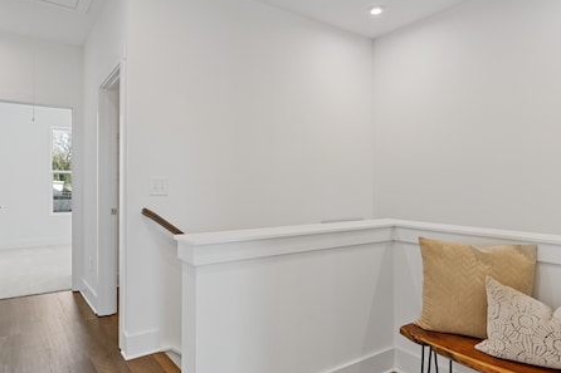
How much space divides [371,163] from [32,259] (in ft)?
18.1

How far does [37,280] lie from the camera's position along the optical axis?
475cm

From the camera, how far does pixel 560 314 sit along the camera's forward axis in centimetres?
156

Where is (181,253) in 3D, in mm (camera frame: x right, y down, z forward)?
(-456, 308, 1762)

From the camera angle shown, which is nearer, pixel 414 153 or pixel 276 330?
pixel 276 330

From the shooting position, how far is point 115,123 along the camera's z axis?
3575mm

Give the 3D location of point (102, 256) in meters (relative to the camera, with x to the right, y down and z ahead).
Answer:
(-1.61, 0.64, 3.45)

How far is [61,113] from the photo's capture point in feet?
24.3

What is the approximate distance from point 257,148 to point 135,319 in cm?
158

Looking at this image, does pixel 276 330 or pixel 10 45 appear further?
pixel 10 45

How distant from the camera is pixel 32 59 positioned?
4109 mm

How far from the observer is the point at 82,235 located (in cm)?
429

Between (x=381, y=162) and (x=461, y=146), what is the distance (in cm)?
83

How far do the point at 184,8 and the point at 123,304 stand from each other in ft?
7.13

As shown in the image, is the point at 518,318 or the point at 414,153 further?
the point at 414,153

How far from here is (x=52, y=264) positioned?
18.7ft

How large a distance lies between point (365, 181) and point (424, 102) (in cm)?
93

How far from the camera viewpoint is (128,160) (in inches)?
102

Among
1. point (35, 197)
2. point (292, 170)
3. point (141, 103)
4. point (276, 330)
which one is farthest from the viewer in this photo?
point (35, 197)

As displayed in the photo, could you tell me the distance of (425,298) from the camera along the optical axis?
1996 millimetres

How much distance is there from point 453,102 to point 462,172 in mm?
591

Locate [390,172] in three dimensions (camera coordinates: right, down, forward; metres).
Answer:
(1.07, -0.13, 3.73)

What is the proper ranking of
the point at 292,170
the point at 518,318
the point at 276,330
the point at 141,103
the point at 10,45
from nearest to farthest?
the point at 518,318
the point at 276,330
the point at 141,103
the point at 292,170
the point at 10,45
